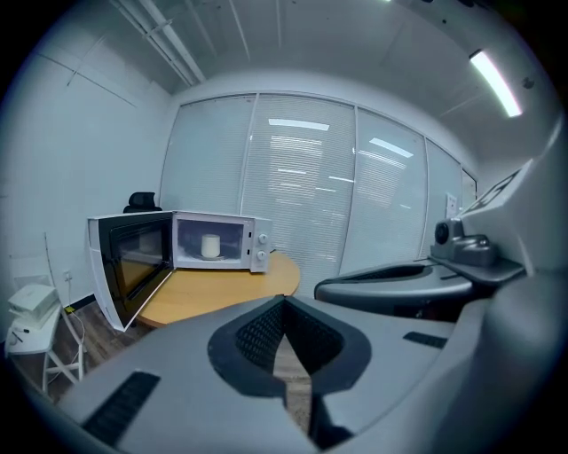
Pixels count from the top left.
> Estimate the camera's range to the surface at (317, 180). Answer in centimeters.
Its depth is about 125.0 cm.
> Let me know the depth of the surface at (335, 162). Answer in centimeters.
Looks like 122.7 cm.
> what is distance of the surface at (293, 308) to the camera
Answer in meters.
Looks like 0.088 m.
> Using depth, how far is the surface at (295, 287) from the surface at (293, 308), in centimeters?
50.2 cm
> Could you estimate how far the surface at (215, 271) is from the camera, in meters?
I'd estimate 0.564 m.
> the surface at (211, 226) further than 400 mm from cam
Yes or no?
Yes.
